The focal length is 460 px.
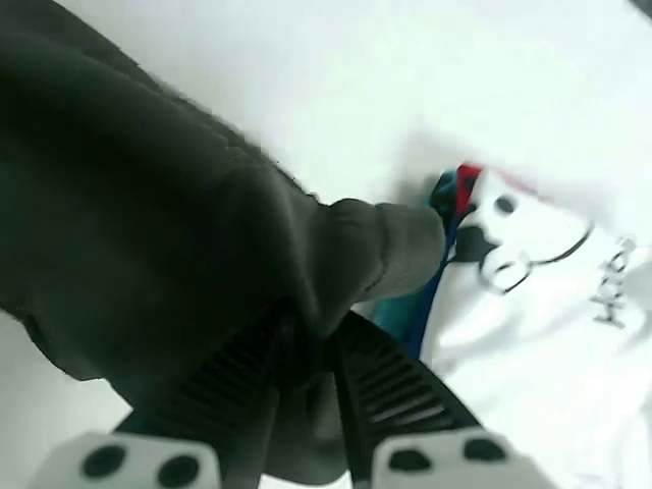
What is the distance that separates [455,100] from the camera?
0.309m

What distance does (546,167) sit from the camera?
1.057 feet

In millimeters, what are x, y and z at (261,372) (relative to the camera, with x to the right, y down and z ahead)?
(-16, 28, 101)

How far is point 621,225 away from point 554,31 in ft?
0.481

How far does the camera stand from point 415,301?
0.908ft

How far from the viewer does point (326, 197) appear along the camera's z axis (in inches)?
11.55

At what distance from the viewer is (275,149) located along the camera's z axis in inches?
11.29

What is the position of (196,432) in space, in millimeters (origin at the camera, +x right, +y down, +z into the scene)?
(-25, 33, 82)

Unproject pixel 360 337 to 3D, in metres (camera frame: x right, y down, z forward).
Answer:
(0.006, 0.023, 0.113)

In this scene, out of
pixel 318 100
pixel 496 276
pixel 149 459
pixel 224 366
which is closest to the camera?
pixel 149 459

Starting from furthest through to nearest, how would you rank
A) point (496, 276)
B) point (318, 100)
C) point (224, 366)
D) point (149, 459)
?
1. point (318, 100)
2. point (496, 276)
3. point (224, 366)
4. point (149, 459)

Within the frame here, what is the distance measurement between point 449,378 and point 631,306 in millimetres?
111

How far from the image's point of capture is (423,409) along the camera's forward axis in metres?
0.088

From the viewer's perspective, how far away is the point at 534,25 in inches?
12.60

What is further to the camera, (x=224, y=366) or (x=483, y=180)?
(x=483, y=180)

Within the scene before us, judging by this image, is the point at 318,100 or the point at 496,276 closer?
the point at 496,276

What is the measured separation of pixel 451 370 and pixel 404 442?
5.92 inches

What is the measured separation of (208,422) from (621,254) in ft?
0.816

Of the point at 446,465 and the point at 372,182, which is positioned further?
the point at 372,182

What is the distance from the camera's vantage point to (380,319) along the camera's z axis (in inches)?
11.03

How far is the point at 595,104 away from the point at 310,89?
0.205 m

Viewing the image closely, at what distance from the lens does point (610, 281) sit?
0.251 metres

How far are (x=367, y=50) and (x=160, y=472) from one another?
0.929ft
